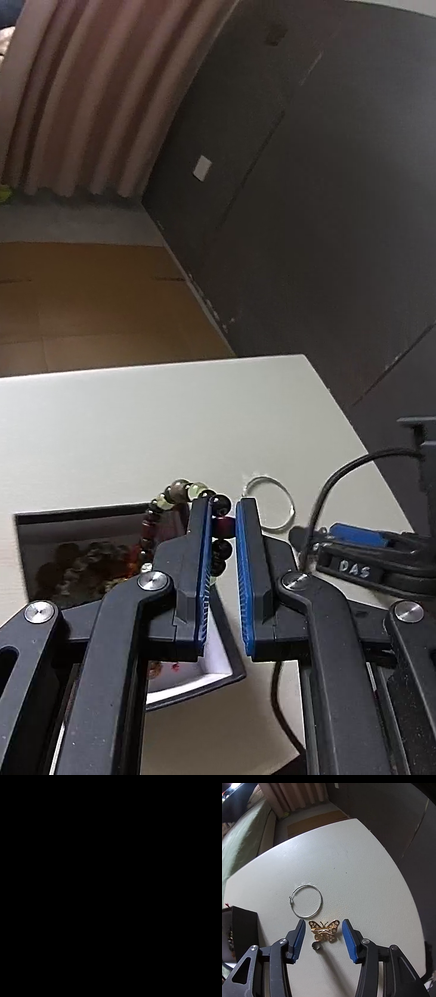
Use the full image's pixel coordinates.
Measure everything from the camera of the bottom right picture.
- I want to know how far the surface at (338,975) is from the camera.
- 10.1 centimetres
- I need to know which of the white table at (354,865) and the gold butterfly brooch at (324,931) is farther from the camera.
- The white table
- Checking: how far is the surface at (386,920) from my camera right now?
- 11.8 centimetres
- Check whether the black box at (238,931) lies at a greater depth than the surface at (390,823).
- No
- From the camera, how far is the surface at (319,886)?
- 15.2 centimetres
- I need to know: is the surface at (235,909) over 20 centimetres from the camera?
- No
